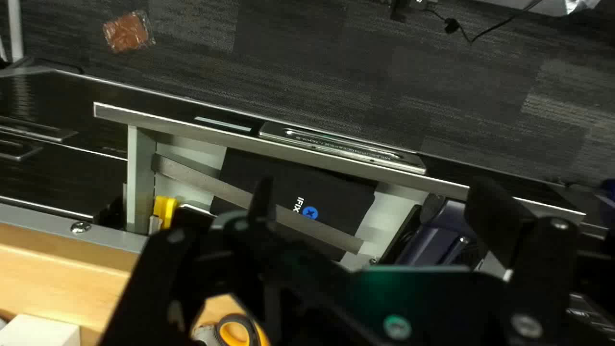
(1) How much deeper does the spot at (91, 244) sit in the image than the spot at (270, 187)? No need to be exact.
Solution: 30 centimetres.
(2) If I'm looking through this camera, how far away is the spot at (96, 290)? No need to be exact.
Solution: 43 centimetres.
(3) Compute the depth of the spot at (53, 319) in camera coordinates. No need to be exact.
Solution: 45 centimetres.
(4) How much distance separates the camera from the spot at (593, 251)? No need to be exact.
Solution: 11 centimetres.
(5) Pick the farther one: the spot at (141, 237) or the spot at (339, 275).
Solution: The spot at (141, 237).
